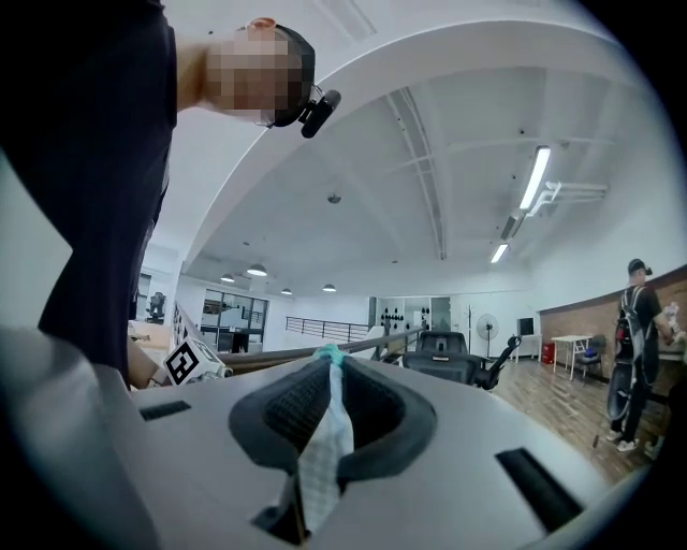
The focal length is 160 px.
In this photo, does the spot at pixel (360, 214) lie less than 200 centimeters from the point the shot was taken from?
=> nope
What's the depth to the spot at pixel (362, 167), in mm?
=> 2331
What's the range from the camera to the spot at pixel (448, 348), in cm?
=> 85.1
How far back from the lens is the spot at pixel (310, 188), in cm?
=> 283.1
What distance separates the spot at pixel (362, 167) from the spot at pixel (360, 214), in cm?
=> 116.8
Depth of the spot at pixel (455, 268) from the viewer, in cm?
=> 469.5
